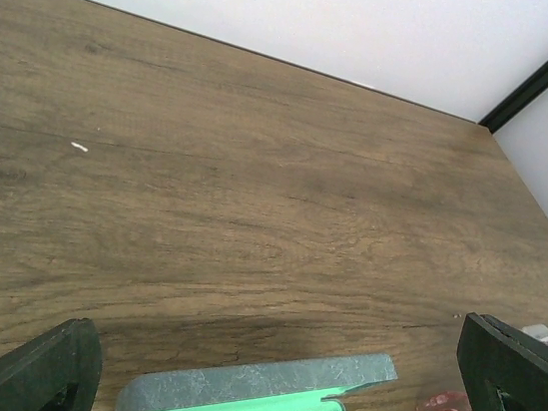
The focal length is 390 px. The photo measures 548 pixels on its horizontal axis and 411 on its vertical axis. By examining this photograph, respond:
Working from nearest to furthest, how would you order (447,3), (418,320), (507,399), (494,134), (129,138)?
(507,399)
(129,138)
(418,320)
(447,3)
(494,134)

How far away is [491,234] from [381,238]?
21.8 cm

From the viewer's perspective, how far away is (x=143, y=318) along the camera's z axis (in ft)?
0.92

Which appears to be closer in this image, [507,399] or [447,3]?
[507,399]

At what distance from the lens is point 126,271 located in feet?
0.97

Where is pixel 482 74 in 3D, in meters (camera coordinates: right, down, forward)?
(0.393, -0.247, 0.722)

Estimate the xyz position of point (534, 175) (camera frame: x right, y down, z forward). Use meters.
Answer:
(0.503, -0.059, 0.742)

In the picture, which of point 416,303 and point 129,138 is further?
point 416,303

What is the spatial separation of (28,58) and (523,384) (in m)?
0.45

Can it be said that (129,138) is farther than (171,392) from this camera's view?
Yes

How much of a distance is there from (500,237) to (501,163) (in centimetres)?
22.6

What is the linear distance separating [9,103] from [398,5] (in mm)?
522

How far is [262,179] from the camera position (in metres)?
0.42

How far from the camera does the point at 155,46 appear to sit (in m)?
0.47

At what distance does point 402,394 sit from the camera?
33.8 centimetres

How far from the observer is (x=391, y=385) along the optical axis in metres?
0.34

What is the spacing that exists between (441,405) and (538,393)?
1.077ft

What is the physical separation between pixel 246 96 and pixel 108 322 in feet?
1.06

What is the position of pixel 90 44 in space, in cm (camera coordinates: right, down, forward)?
(-20.1, -17.7, 42.4)

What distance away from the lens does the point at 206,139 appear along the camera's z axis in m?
0.41

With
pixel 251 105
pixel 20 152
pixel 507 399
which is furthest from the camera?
pixel 251 105

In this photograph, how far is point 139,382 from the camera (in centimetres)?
18.1

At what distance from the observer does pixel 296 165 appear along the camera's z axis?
0.46 m
